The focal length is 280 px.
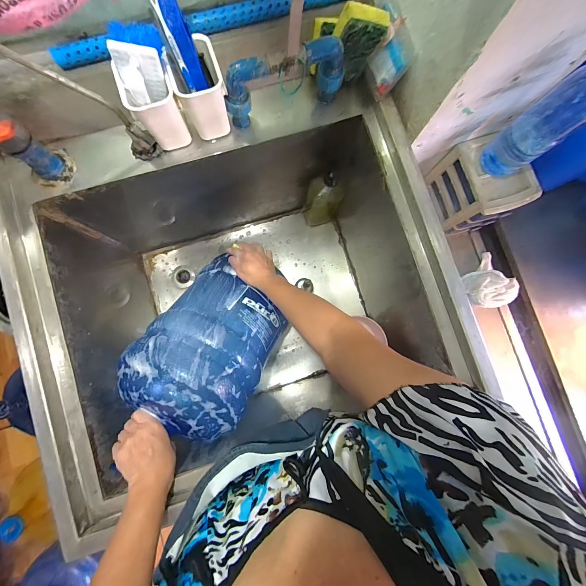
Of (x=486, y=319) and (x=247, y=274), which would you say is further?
(x=486, y=319)

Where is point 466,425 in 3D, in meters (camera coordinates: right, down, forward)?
(0.128, 0.097, 0.206)

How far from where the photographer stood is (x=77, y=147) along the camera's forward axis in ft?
1.641

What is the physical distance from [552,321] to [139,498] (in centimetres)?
99.0

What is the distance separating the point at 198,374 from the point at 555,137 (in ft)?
2.318

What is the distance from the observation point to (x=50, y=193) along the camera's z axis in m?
0.488

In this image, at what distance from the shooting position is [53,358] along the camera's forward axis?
0.460 m

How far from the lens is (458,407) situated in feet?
0.716

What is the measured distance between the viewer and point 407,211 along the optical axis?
50.5 centimetres

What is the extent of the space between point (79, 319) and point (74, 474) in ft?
0.834

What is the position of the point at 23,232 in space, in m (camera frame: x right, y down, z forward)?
(-0.460, -0.103, 0.479)

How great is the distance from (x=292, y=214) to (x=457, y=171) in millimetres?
457

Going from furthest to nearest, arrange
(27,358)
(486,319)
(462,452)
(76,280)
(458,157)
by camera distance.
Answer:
(486,319) → (458,157) → (76,280) → (27,358) → (462,452)

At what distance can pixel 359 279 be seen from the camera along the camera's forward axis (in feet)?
3.376

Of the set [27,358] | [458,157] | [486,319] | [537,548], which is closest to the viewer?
[537,548]

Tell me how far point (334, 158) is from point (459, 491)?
611 mm

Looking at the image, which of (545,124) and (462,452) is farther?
(545,124)

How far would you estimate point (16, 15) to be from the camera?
4.09 inches

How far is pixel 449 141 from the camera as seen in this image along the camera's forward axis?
0.570 metres

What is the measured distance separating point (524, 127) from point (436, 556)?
64.3cm

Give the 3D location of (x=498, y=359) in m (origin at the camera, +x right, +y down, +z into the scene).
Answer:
(0.544, 0.177, 0.742)

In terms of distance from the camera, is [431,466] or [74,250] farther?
[74,250]

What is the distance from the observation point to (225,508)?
26.9 cm
